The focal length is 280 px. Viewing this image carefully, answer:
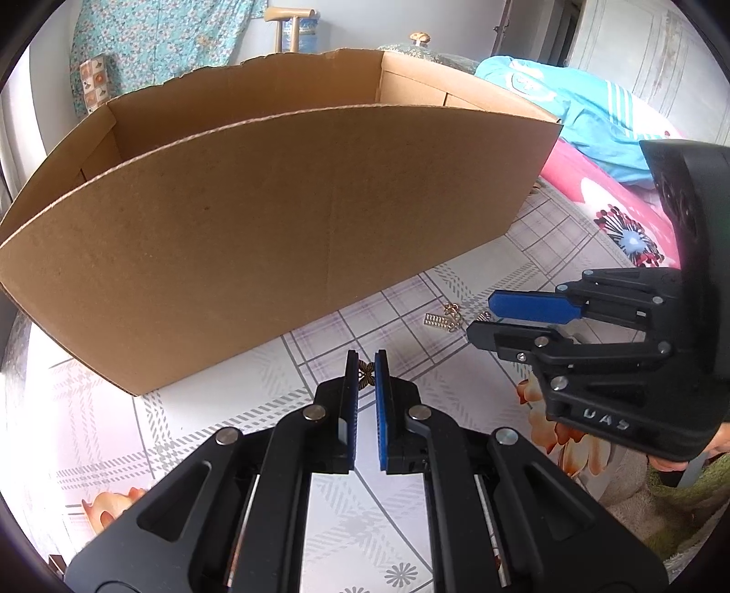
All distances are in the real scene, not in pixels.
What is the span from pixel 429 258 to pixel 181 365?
5.97 inches

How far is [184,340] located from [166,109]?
0.21m

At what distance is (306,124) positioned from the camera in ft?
0.20

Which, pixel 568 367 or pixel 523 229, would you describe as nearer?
pixel 568 367

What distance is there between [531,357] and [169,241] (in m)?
0.14

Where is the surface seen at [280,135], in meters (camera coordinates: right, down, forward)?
(-0.022, -0.039, 0.060)

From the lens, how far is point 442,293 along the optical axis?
17.3 cm

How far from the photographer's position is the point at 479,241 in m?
0.20

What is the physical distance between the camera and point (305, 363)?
13.6 centimetres

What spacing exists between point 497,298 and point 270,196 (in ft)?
0.46

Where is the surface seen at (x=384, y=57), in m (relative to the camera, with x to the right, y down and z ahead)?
(0.019, -0.257, 0.230)

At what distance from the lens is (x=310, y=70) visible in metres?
0.21

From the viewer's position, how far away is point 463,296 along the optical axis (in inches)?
6.85

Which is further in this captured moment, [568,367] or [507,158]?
[507,158]

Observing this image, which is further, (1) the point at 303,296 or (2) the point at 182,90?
(2) the point at 182,90

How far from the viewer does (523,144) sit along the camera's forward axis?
12.1 cm

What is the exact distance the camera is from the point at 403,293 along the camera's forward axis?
170 mm

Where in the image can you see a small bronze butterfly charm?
(365, 373)
